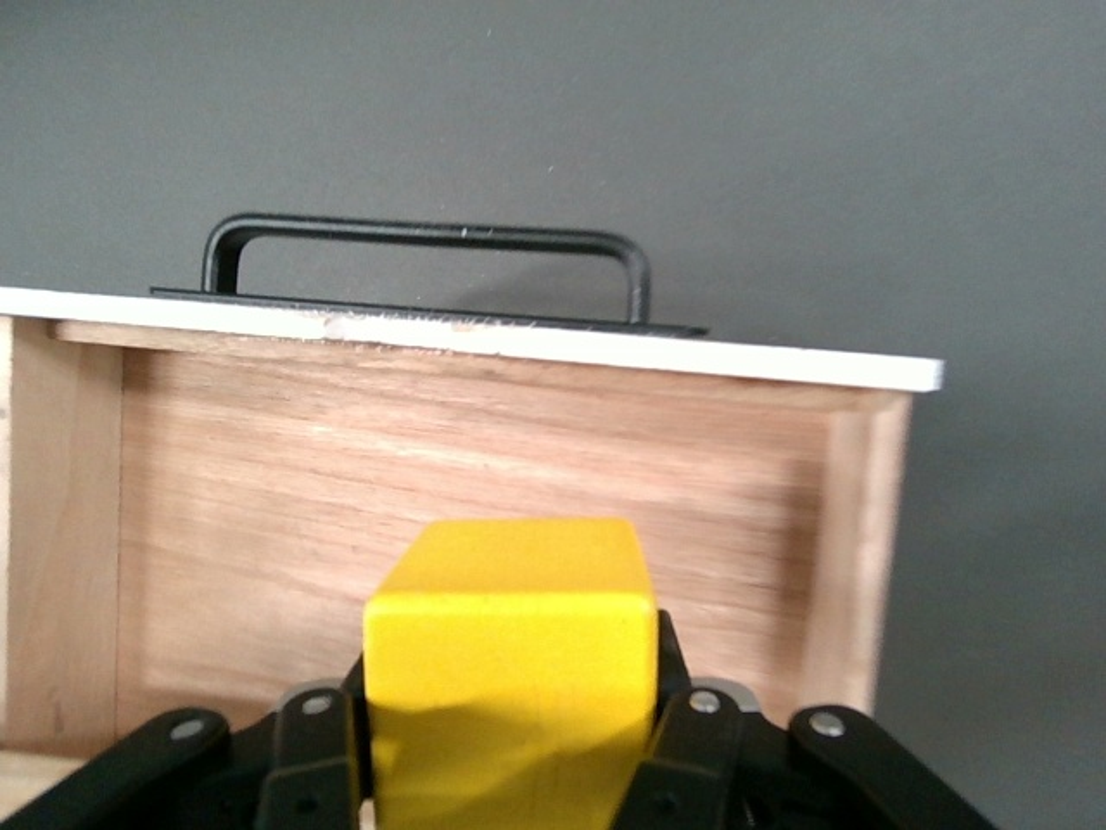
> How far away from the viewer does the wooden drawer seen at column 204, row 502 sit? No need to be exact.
276 millimetres
